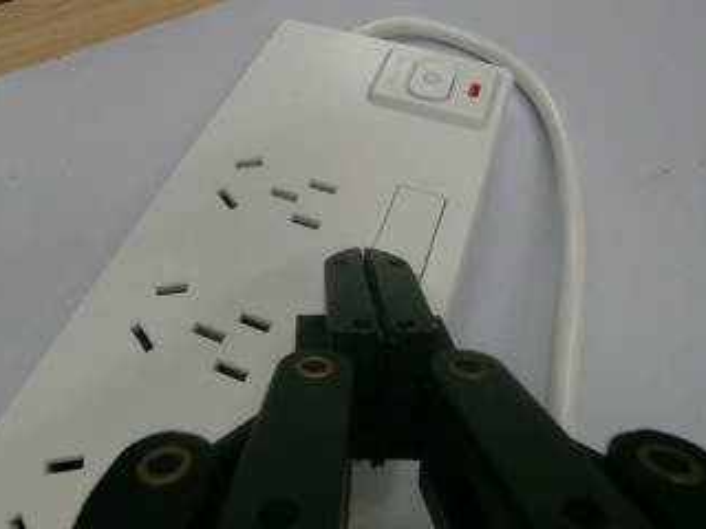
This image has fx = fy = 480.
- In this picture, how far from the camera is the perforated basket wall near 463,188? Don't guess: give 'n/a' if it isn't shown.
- n/a
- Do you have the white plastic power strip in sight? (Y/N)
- Y
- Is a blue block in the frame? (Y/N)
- N
